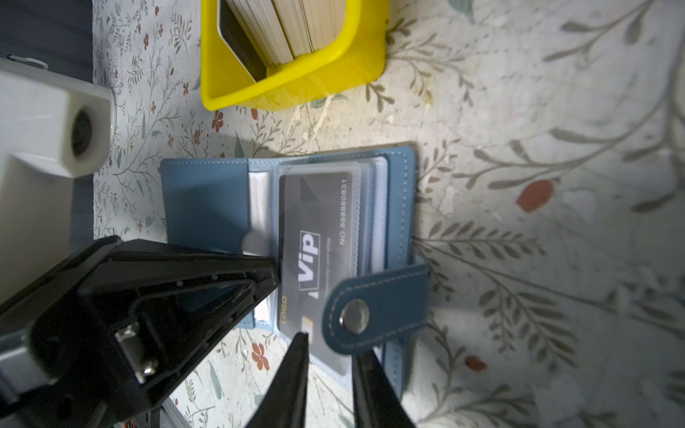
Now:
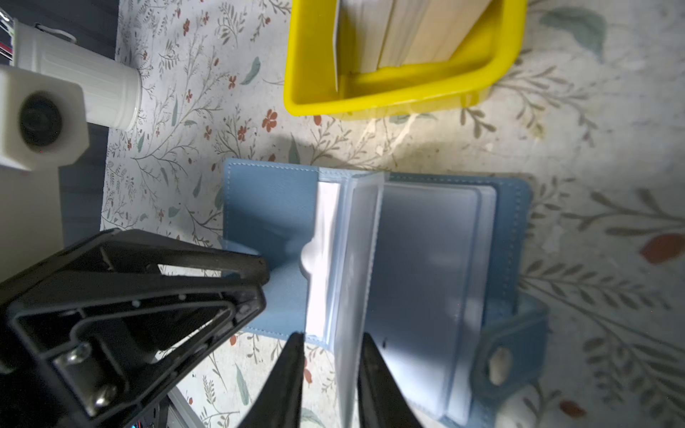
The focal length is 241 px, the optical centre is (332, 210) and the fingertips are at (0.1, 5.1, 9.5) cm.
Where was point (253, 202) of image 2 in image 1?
[193, 199]
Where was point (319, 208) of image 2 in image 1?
[252, 198]
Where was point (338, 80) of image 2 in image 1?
[256, 71]
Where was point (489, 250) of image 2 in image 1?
[385, 218]
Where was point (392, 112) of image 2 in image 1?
[312, 96]
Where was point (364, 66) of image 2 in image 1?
[280, 56]
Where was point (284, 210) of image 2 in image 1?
[221, 204]
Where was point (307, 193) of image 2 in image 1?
[240, 185]
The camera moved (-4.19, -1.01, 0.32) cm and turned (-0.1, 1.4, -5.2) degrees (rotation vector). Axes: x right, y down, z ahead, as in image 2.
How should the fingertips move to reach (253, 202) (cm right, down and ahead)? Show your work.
Match in image 1: (193, 199)
Lens distortion: small
Corrected for the turn = (193, 199) rotated by (0.1, -1.4, 5.2) degrees = (187, 185)
Shift in x = 187 - 253 = -66 px
Pixels from centre = 187 - 332 = -145 px
Depth = (focal length * move right - pixels from centre * move ahead) / shift = (241 * (-4.19) - (-145) * 0.32) / (-66) = (-1009.79 - (-46.4)) / (-66) = -963.39 / (-66) = 14.6 cm
Right of the camera = (x - centre x) * depth / focal length = (253 - 332) * 14.6 / 241 = -4.8 cm
Down from the camera = (y - centre y) * depth / focal length = (202 - 210) * 14.6 / 241 = -0.5 cm
Offset = (right, down, depth) - fingertips = (-4.8, -0.5, 14.6) - (0.1, 5.1, 9.5) = (-4.9, -5.6, 5.1) cm
Between the fingers? no
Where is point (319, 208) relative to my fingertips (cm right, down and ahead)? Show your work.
Match in image 1: (252, 198)
Lens distortion: small
Corrected for the turn = (252, 198) rotated by (0.1, -1.4, 5.2) degrees = (247, 190)
Shift in x = 247 - 319 = -72 px
Pixels from centre = 247 - 332 = -85 px
Depth = (focal length * move right - pixels from centre * move ahead) / shift = (241 * (-4.19) - (-85) * 0.32) / (-72) = (-1009.79 - (-27.2)) / (-72) = -982.59 / (-72) = 13.6 cm
Right of the camera = (x - centre x) * depth / focal length = (319 - 332) * 13.6 / 241 = -0.7 cm
Down from the camera = (y - centre y) * depth / focal length = (208 - 210) * 13.6 / 241 = -0.1 cm
Offset = (right, down, depth) - fingertips = (-0.7, -0.1, 13.6) - (0.1, 5.1, 9.5) = (-0.8, -5.2, 4.1) cm
Between the fingers? no
